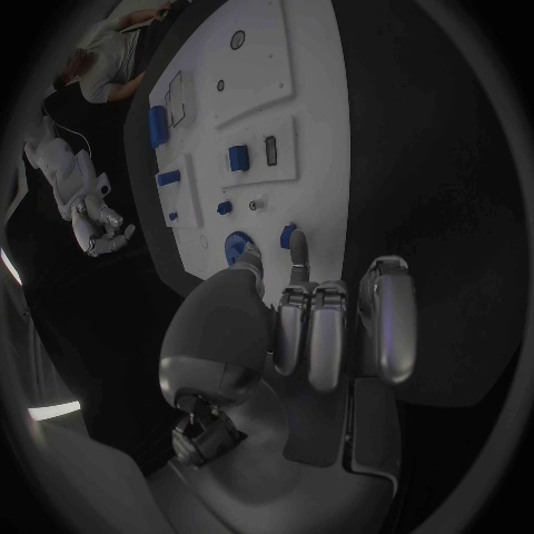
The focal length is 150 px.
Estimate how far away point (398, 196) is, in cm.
10.3
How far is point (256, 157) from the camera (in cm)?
15.1
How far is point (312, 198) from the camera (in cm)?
14.7
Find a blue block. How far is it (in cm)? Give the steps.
Pixel: (238, 155)
Endpoints: (239, 146), (239, 170)
Size in the image = 170 - 146 = 24 px
Physical size: about 2.3 cm
Distance = focal length * physical size / size in the image = 150 * 2.3 / 24 = 14.4 cm
